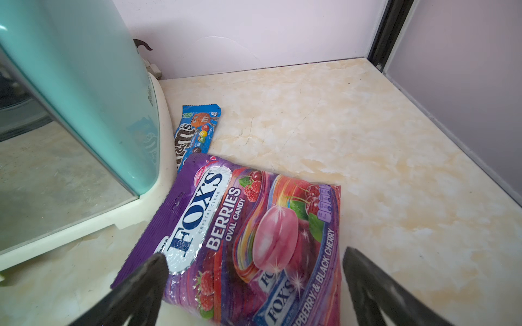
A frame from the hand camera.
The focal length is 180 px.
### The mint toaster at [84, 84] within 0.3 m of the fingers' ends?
Yep

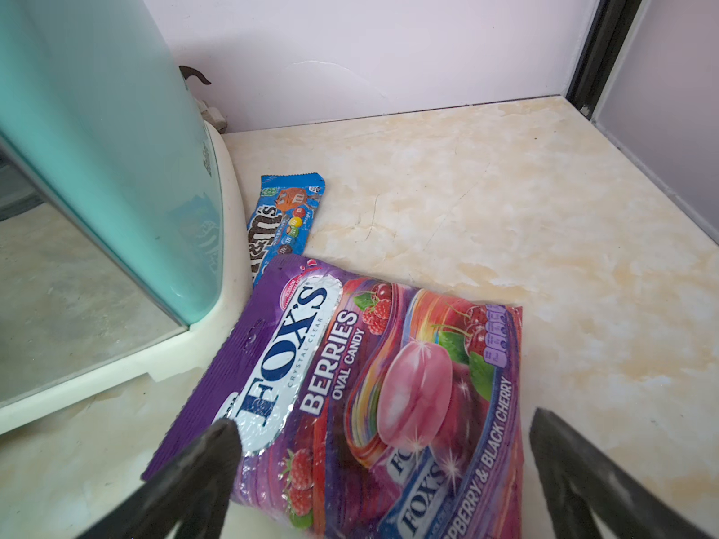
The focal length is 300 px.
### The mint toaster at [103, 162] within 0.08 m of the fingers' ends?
Nope

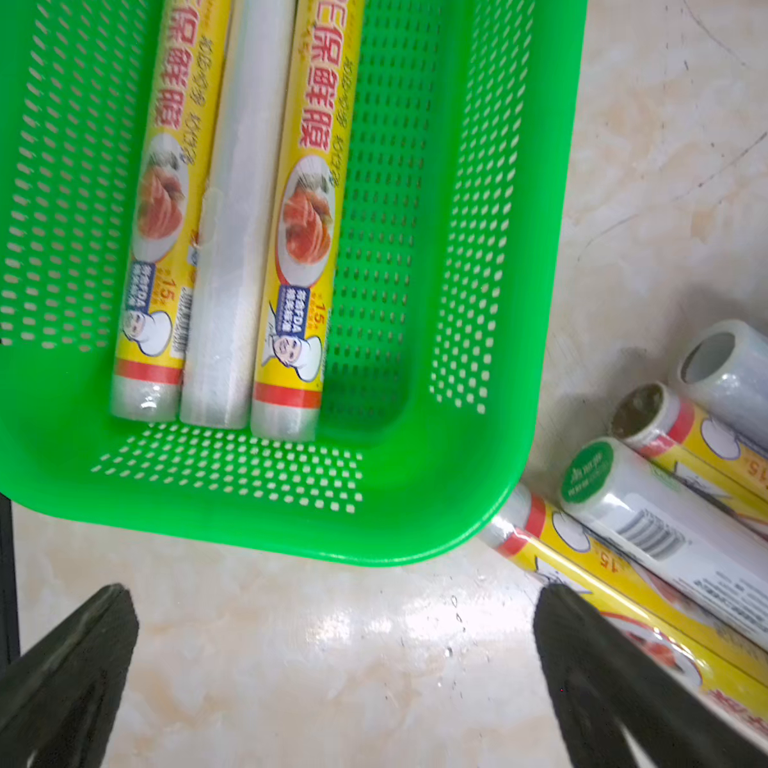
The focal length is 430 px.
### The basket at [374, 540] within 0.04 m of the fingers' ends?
Nope

